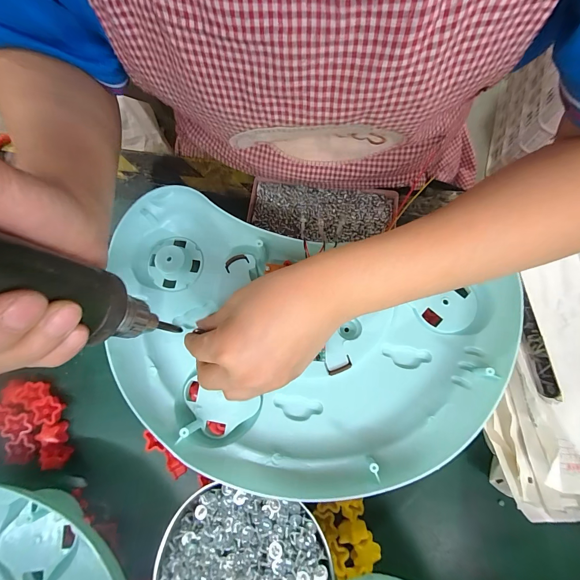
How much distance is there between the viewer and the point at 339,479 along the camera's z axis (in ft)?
0.722

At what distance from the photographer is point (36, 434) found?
0.284 meters

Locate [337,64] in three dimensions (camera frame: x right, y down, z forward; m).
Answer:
(0.024, -0.115, 0.151)

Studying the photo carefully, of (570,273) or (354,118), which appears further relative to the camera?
(570,273)

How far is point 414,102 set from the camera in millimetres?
164

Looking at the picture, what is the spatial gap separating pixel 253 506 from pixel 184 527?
56 mm

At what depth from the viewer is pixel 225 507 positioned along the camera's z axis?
240 millimetres

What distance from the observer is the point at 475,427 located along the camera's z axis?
0.693 ft

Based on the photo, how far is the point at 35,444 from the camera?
28.1cm

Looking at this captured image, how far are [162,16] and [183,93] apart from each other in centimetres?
4.3

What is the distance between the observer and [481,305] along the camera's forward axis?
25.9 cm

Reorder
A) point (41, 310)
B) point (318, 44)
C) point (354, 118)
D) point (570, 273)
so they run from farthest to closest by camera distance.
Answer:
point (570, 273)
point (354, 118)
point (318, 44)
point (41, 310)

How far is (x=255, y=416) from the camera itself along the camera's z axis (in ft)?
0.824

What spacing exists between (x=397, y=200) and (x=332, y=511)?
310mm

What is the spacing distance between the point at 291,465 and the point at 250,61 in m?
0.268

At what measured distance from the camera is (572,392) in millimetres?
271

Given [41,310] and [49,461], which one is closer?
[41,310]

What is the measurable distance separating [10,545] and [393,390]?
0.345m

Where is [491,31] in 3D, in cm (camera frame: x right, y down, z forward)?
(9.3, -11.9, 13.7)

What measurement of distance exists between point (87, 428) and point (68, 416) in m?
0.024

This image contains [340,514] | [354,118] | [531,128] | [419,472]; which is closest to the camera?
[354,118]

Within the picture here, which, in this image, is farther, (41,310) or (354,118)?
(354,118)

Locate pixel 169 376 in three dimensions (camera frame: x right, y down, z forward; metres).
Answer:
(-0.104, 0.075, 0.257)
